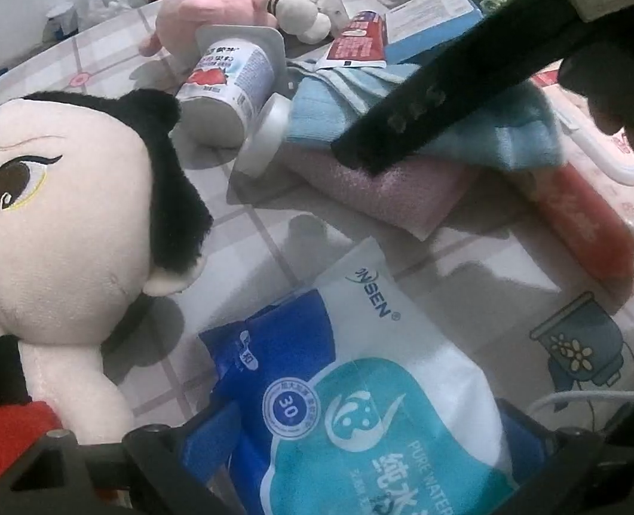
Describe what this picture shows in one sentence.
A gripper's jaws are around a blue, white and teal packet on a checked cloth, with a plush doll to the left and a white tub, a blue cloth and other items behind.

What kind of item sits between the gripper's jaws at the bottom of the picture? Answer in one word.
Packet

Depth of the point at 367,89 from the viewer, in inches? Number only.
8.8

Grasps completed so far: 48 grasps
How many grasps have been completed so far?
48 grasps

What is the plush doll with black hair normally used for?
Playing or cuddling

